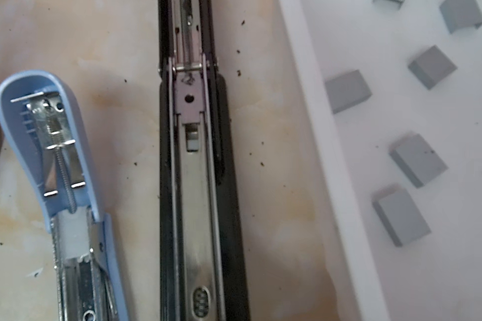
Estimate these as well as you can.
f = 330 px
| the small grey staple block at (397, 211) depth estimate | 133 millimetres |
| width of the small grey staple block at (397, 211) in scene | 15 millimetres |
